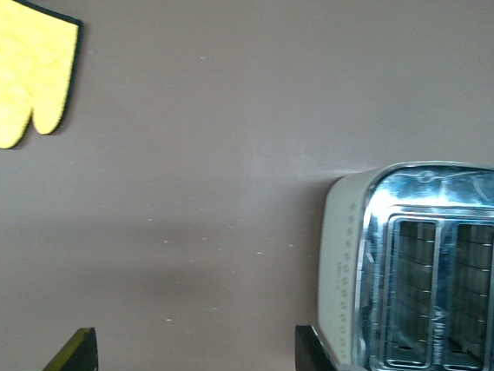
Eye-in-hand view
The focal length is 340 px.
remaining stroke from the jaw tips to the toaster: 182 mm.
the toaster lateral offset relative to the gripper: Right by 212 mm.
